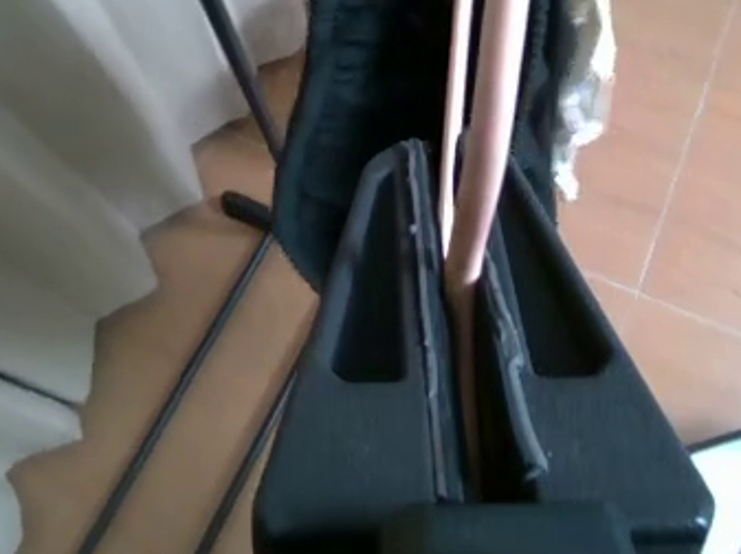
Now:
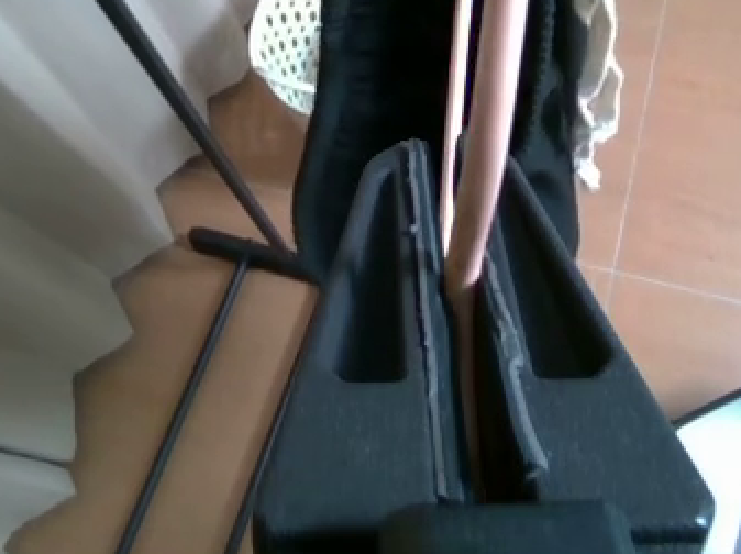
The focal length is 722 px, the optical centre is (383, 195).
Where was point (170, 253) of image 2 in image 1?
[200, 213]
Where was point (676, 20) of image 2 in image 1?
[734, 52]
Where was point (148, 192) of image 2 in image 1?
[183, 148]
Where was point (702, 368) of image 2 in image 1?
[716, 401]
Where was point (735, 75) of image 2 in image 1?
out of view
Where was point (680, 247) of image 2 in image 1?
[708, 278]
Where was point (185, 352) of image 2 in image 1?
[203, 312]
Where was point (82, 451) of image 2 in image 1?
[95, 396]
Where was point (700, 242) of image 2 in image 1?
[728, 277]
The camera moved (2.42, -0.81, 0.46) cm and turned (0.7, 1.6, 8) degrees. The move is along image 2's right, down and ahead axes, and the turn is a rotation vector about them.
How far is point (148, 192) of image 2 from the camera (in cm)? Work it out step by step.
In image 1: (183, 148)
Lens distortion: small
Without the rotation = (183, 148) rotated by (-0.7, -1.6, -8) degrees = (157, 186)
Shift in x = 157 − 148 = 9 px, too small to triangulate
Estimated depth ≈ 129.8 cm
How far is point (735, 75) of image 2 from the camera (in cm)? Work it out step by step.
In image 1: out of view, so can't triangulate
Estimated depth ≈ 134.9 cm
